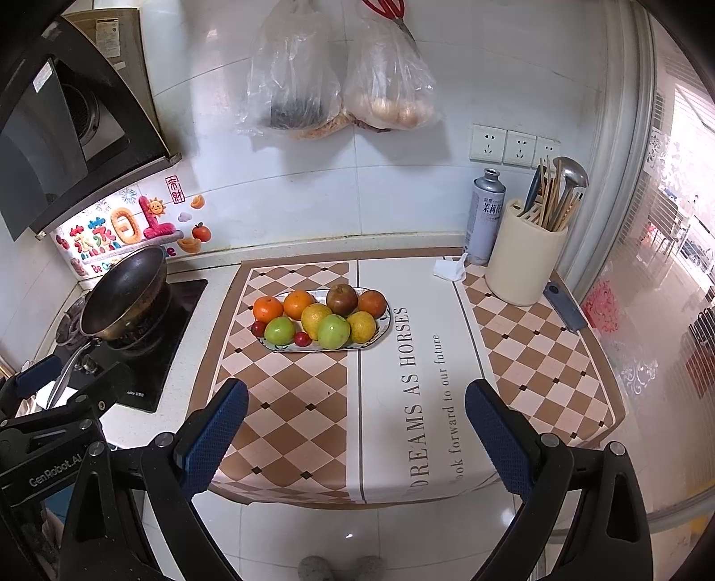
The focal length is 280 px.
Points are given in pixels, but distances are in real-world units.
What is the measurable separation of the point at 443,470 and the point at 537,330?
0.36 metres

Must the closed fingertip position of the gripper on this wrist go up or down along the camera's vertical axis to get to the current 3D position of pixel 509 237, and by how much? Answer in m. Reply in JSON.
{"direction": "up", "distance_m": 0.172}

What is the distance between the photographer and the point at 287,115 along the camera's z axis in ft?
1.25

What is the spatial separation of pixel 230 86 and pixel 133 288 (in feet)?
1.91

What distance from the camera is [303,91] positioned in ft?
1.18

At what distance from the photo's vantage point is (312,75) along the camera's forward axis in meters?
0.34

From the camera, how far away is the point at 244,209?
25.06 inches

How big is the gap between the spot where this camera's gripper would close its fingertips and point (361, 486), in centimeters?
32.4

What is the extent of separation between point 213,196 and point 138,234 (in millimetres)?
326

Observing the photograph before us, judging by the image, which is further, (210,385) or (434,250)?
(434,250)

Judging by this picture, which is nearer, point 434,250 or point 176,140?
point 176,140

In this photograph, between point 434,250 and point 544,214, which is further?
point 434,250

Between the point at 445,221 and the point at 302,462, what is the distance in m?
0.64

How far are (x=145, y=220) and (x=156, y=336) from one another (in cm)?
36.3

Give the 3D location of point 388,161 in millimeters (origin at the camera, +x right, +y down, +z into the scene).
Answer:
(73, -320, 560)

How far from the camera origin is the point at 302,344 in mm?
512

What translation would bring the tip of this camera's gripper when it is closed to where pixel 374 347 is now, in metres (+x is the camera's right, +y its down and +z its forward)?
(0.035, 0.047, 0.393)

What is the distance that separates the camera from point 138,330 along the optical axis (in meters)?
0.49

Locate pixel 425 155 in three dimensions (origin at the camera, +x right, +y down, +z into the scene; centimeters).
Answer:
(15.7, -33.5, 54.7)

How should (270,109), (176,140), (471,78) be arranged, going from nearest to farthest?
(270,109), (471,78), (176,140)

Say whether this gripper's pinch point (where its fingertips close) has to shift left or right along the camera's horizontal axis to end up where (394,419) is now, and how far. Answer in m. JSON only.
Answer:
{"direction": "right", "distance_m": 0.062}

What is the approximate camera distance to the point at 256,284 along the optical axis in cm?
67.6

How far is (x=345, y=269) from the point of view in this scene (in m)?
0.69

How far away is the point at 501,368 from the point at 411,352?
18.0cm

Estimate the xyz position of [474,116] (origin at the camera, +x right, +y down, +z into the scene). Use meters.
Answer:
(0.261, -0.411, 0.464)

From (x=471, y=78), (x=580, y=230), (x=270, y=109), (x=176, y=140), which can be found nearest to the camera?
(x=270, y=109)

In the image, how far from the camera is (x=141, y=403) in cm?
43.6
